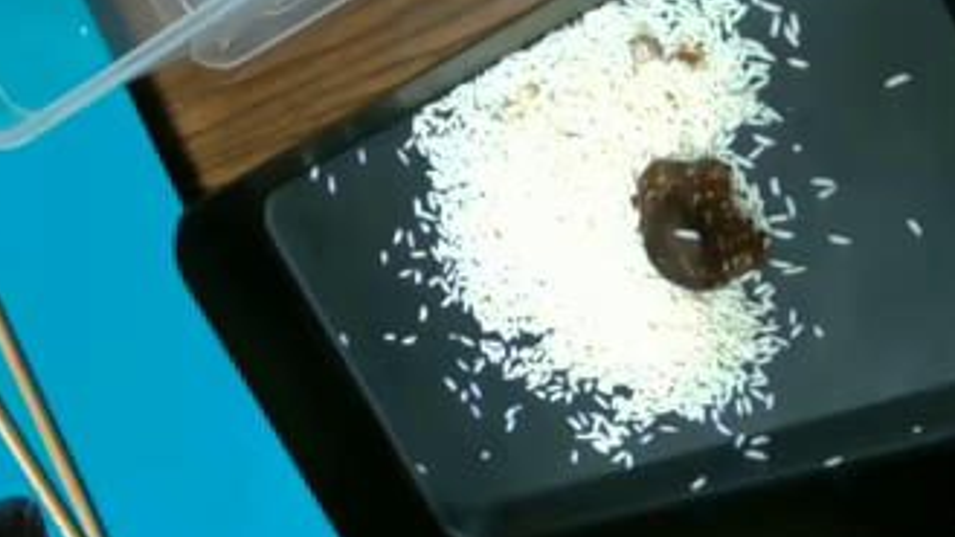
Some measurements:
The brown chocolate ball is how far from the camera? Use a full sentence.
The z-distance from the camera to the brown chocolate ball is 27.9 centimetres.
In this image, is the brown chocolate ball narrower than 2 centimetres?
no
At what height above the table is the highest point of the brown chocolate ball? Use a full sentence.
Measured up from the table, the highest point of the brown chocolate ball is at 2.5 centimetres.
